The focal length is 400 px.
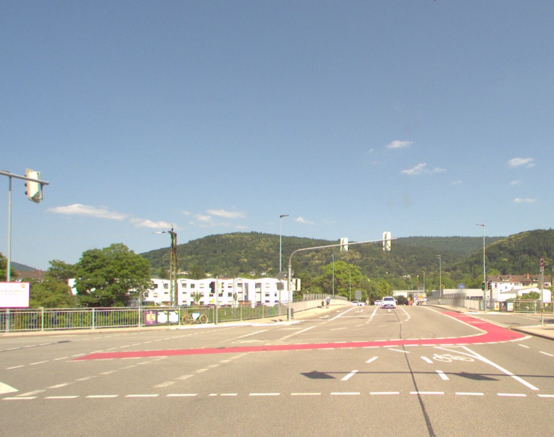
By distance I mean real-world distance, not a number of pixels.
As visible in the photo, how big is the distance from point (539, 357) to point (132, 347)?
542 inches

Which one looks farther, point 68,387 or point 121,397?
point 68,387

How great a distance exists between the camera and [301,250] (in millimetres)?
29626

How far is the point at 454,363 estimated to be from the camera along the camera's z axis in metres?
8.08

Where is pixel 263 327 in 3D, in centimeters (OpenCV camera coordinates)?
(-77, 664, 2482)

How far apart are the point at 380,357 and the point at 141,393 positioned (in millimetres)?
5458

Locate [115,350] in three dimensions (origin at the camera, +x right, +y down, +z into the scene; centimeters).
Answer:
(-525, 446, 1450)

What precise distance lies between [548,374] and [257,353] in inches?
310

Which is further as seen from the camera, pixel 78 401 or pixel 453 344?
pixel 453 344

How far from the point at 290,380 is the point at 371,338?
312 inches

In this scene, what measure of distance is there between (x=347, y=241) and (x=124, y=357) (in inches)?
755

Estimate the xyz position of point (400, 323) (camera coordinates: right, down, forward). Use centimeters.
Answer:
(748, 623, 2272)

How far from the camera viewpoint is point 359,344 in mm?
12734

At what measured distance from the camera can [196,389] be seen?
703cm

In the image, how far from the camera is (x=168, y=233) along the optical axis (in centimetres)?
3865

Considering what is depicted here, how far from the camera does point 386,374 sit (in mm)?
7232

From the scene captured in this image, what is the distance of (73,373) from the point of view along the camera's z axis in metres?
10.0

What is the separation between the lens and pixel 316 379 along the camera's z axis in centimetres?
723

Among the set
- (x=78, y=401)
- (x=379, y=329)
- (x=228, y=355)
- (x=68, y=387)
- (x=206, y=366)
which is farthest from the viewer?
(x=379, y=329)

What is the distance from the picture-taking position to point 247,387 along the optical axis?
6985mm

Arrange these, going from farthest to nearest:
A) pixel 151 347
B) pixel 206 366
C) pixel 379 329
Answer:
pixel 379 329 → pixel 151 347 → pixel 206 366

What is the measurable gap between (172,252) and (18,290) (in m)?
13.4

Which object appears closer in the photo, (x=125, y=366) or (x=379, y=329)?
(x=125, y=366)
